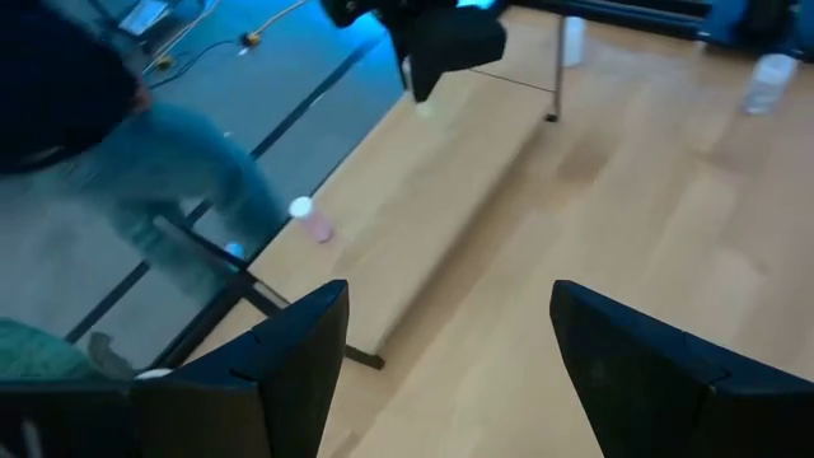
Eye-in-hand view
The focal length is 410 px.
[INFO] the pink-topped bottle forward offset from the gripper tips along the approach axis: 0.333 m
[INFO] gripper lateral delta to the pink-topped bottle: left: 0.128 m
